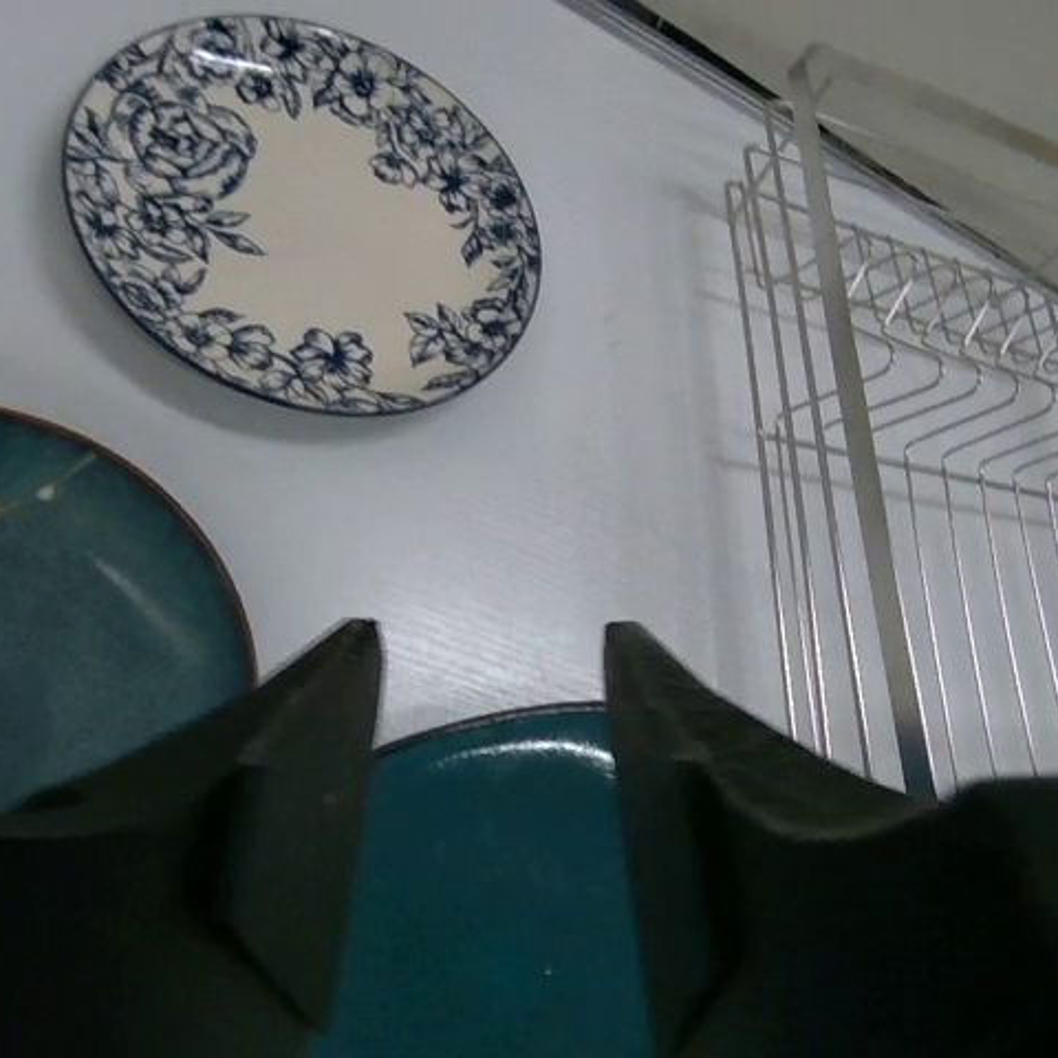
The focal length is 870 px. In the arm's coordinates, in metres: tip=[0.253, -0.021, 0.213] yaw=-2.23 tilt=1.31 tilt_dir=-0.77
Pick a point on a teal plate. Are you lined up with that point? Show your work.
Teal plate: pixel (23, 611)
Where the gripper would land if lowered straight down: (292, 779)
Error right in the picture ≈ -0.101 m
Error up in the picture ≈ 0.052 m
Picture right, in the arm's axes = (cos(yaw), sin(yaw)) = (cos(-2.23), sin(-2.23)) = (-0.612, -0.790)
Picture up, in the arm's axes = (-sin(yaw), cos(yaw)) = (0.790, -0.612)
Move = error right · picture right + error up · picture up = -0.101 · (-0.612, -0.790) + 0.052 · (0.790, -0.612) = (0.103, 0.048) m
New position = tip + move = (0.253, -0.021) + (0.103, 0.048) = (0.356, 0.027) m
Length of the move = √(0.103² + 0.048²) = 0.114 m
Lined up (within 0.02 m)? 0.114 ≥ 0.02, so no
